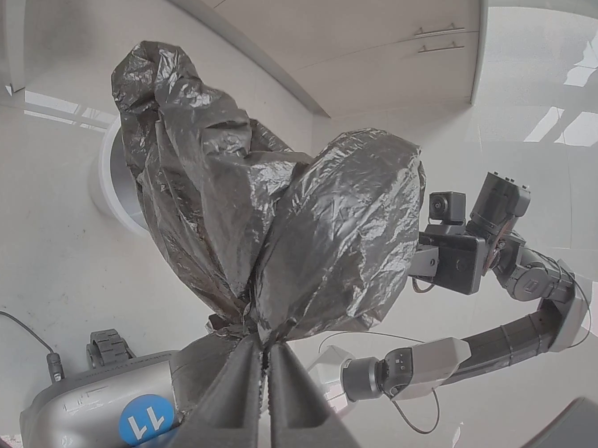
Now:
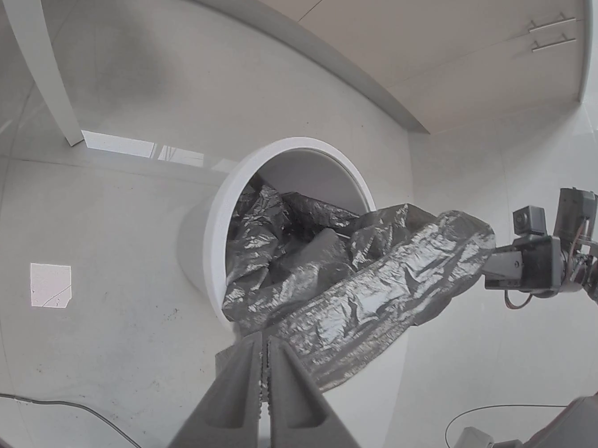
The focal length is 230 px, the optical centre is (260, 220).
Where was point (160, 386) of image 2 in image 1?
[69, 299]
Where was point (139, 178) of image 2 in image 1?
[64, 122]
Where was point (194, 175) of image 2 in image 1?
[108, 123]
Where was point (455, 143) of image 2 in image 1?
[351, 128]
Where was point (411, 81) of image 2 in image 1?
[310, 68]
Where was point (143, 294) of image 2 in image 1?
[59, 214]
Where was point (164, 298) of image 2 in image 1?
[75, 219]
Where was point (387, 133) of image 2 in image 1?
[291, 112]
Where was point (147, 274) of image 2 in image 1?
[63, 198]
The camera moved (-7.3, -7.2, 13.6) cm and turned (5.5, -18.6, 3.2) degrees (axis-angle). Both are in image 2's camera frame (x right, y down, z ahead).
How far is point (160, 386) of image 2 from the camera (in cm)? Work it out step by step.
Match in image 1: (69, 299)
Lens distortion: too large to triangulate
Depth ≈ 34.1 cm
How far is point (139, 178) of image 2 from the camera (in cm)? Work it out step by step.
Match in image 1: (64, 122)
Lens distortion: too large to triangulate
Depth ≈ 35.6 cm
